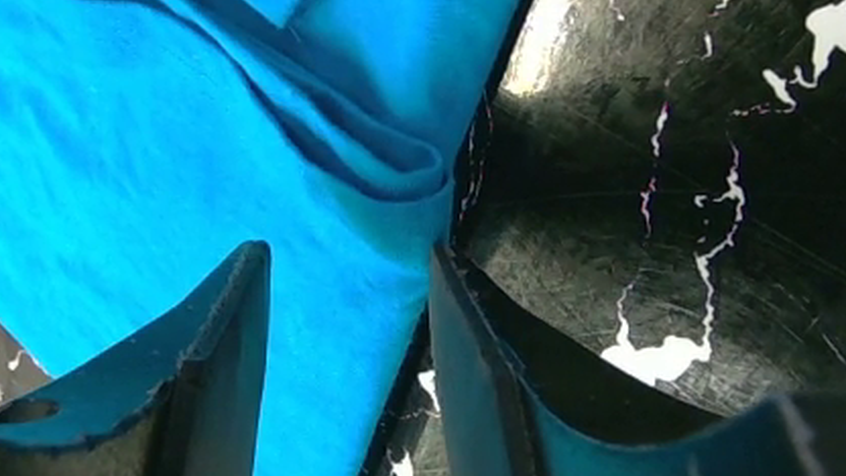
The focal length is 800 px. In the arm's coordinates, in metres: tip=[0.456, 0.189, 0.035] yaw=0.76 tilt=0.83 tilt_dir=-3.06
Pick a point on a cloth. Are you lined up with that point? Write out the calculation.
Cloth: at (308, 330)
Where the gripper would land if lowered vertically: (383, 236)
Gap right in the picture ≈ -0.023 m
Gap up in the picture ≈ -0.033 m
Picture right, in the arm's axes = (cos(yaw), sin(yaw)) = (cos(0.76), sin(0.76)) = (0.725, 0.689)
Picture up, in the arm's axes = (-sin(yaw), cos(yaw)) = (-0.689, 0.725)
Move = gap right · picture right + gap up · picture up = -0.023 · (0.725, 0.689) + (-0.033) · (-0.689, 0.725) = (0.006, -0.040) m
New position = tip + move = (0.456, 0.189) + (0.006, -0.040) = (0.462, 0.149) m
Distance to move = √(0.006² + (-0.040)²) = 0.040 m
Lined up (within 0.02 m)? 0.040 ≥ 0.02, so no
